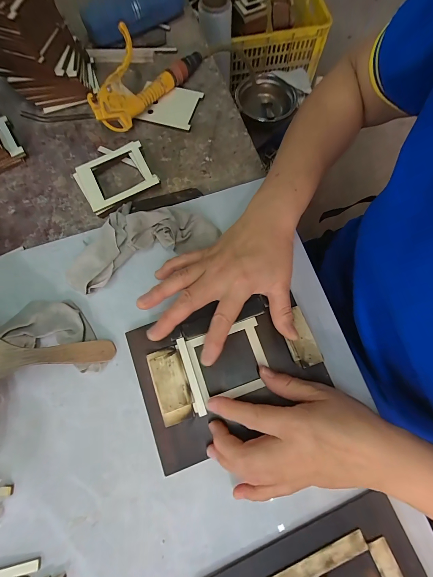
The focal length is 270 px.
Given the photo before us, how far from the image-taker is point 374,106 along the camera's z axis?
312 millimetres

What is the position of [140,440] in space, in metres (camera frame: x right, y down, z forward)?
(-0.076, 0.154, 0.273)

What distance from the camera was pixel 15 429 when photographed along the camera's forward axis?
28.3cm

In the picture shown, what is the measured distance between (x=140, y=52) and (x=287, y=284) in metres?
0.442

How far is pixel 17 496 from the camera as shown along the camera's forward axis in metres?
0.268

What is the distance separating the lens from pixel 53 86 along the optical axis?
376 mm

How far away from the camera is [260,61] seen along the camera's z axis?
1.050m

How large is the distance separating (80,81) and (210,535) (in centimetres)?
56.6

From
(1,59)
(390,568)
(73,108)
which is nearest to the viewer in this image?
(390,568)

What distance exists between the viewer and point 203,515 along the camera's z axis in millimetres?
257

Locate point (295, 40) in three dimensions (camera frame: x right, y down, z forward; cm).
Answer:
(30.4, -95.4, 103.1)

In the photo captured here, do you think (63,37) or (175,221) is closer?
(175,221)

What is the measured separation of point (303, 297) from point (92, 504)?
30.4 centimetres

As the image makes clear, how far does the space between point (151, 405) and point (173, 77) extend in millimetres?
441

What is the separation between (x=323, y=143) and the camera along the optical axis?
0.955ft

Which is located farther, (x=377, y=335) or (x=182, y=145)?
(x=182, y=145)

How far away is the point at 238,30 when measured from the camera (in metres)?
0.953

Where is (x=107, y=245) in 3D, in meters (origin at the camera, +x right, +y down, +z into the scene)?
(-0.122, -0.048, 0.309)

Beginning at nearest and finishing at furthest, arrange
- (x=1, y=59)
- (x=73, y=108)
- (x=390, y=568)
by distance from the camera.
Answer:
1. (x=390, y=568)
2. (x=1, y=59)
3. (x=73, y=108)

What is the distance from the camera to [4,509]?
26.4 centimetres

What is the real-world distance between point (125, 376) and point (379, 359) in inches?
10.82

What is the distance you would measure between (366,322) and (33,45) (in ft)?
1.647
